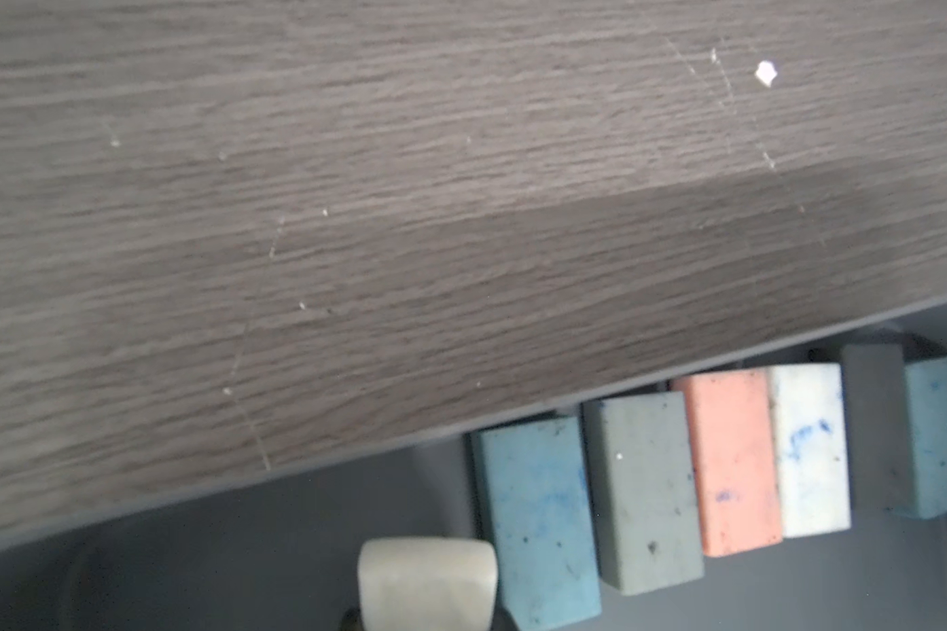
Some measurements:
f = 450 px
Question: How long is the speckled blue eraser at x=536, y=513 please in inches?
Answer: 1.8 inches

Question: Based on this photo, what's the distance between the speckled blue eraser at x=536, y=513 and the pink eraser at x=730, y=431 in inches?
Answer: 2.3 inches

